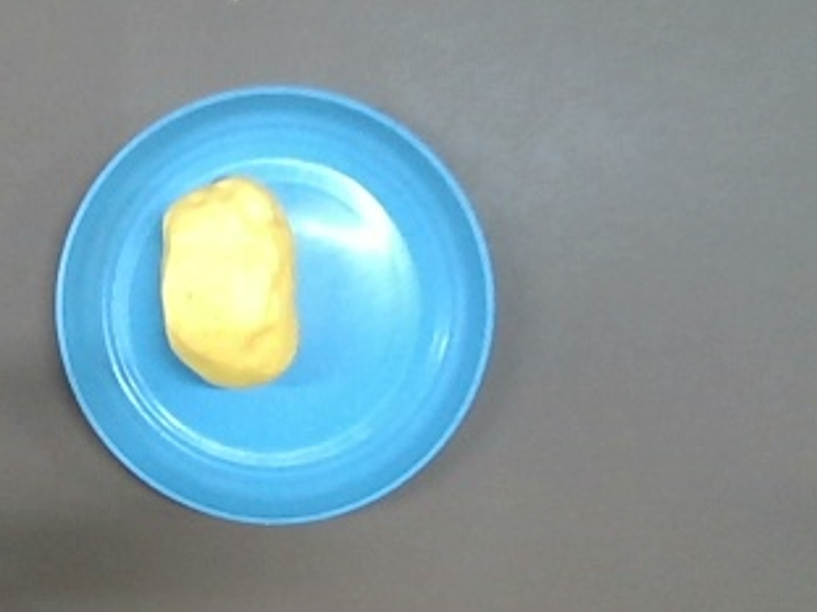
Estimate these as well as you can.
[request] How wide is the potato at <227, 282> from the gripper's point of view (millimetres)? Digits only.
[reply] 57
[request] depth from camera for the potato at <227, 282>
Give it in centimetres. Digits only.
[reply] 42.6
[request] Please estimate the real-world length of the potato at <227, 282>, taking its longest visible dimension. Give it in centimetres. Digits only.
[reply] 9.0
